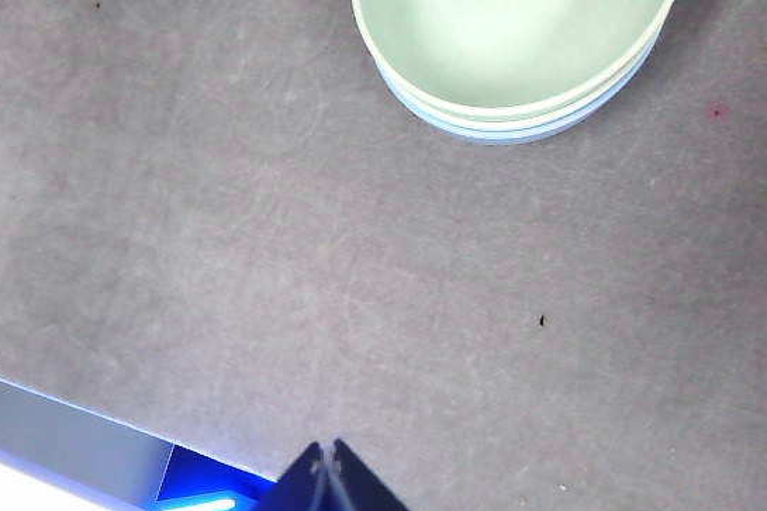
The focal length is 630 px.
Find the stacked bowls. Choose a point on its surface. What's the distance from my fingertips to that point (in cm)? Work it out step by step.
Where the fingertips would meet: at (333, 488), depth: about 12.3 cm
Stacked bowls: at (515, 64), depth: about 34.0 cm
Forward = object depth - fingertip depth = 34.0 - 12.3 = 21.7 cm
Right of the fingertips: about 9.9 cm
Down from the fingertips: about -17.4 cm
Straight-line distance = sqrt(forward^2 + right^2 + down^2) = sqrt(21.7^2 + 9.9^2 + (-17.4)^2) = 29.5 cm
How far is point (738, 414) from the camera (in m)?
0.309
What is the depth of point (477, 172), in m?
0.349
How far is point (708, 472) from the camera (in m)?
0.311
